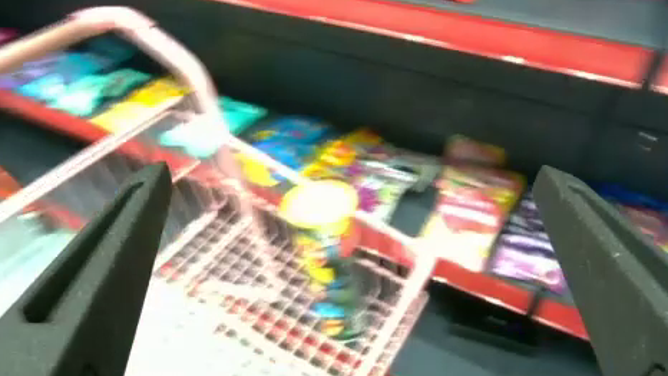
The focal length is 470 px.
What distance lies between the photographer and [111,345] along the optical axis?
85 mm

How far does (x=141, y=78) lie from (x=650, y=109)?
114.2cm

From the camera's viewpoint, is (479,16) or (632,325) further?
(479,16)

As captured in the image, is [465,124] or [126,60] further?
[126,60]

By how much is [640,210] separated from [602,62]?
462mm

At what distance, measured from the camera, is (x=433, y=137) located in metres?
1.008

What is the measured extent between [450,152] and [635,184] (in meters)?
0.340

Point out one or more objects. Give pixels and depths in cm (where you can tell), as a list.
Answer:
- yellow-lidded cylindrical can [328,244]: 46.5 cm
- pink wire cart [37,43]

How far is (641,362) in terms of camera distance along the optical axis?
0.276ft

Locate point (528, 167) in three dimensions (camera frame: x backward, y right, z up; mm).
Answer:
(-944, 389, 41)

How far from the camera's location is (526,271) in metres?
0.754

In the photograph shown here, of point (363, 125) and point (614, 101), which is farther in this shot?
point (363, 125)

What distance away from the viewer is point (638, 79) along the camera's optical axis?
0.486m

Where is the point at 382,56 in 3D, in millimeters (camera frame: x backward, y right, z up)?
(-949, 97, 263)

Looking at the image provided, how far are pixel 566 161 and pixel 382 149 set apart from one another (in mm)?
359

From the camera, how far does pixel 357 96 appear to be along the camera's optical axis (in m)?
1.034

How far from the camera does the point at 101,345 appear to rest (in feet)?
0.264

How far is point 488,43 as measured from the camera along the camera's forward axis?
0.541m
